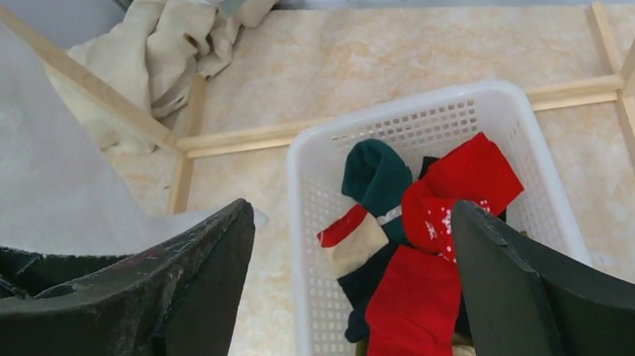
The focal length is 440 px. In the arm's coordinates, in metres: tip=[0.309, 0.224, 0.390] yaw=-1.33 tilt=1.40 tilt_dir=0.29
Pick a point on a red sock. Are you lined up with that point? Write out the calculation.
Red sock: pixel (411, 312)
Spot straight below the gripper: (442, 322)
Offset right in the image ≈ -0.027 m
Offset up in the image ≈ 0.011 m
Image right, in the arm's axes = (cos(yaw), sin(yaw)) = (cos(-1.33), sin(-1.33)) = (0.238, -0.971)
Image up, in the arm's axes = (-sin(yaw), cos(yaw)) = (0.971, 0.238)
Move = offset right × image right + offset up × image up = -0.027 × (0.238, -0.971) + 0.011 × (0.971, 0.238) = (0.004, 0.029) m
Target = tip + move = (0.309, 0.224) + (0.004, 0.029) = (0.313, 0.253) m
Length of the move = √(0.004² + 0.029²) = 0.029 m
Lined up (within 0.02 m)? 0.029 ≥ 0.02, so no
